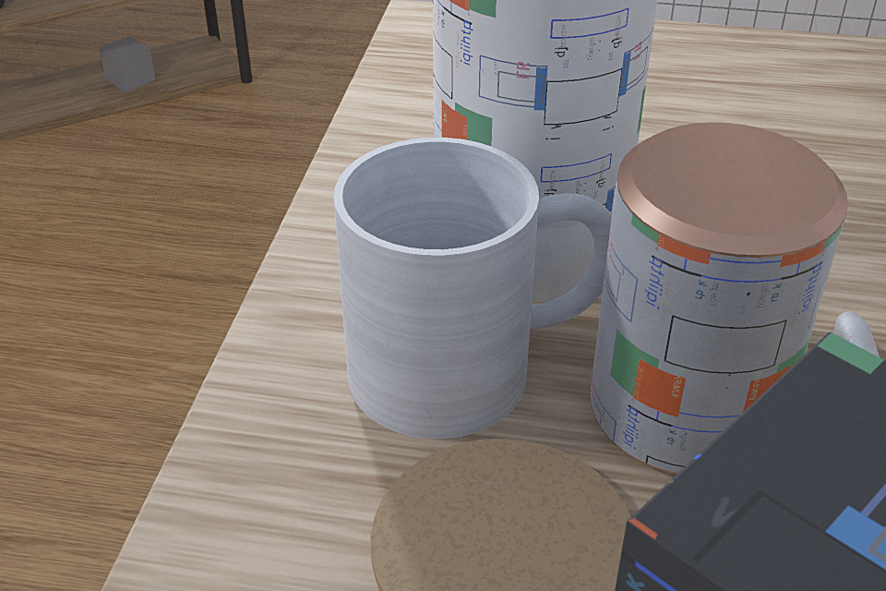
Question: Find the depth of the can at column 708, row 283.
Answer: It's roughly 33.9 centimetres from the lens.

Question: Between the mug at column 451, row 304 and point column 100, row 518, which is at greater depth?
Answer: Point column 100, row 518 is further away.

Question: Roughly how far is the can at column 708, row 283 from point column 619, row 44 in the actual scene?
Answer: I get 11.2 centimetres.

Question: Can you tell me whether point column 434, row 422 or point column 106, row 250 is closer to the camera?
Answer: The nearer one is point column 434, row 422.

Question: Between the mug at column 451, row 304 and point column 478, row 212, how far is it?
Answer: Best guess: 6.6 centimetres.

Question: point column 449, row 32 further than 20 centimetres from cam
Answer: yep

Question: Along the viewing direction, how far away is point column 141, row 485?
Answer: Its depth is about 121.0 centimetres.

Question: distance point column 141, row 485 and point column 434, row 422
Answer: Around 88.1 centimetres, point to point.

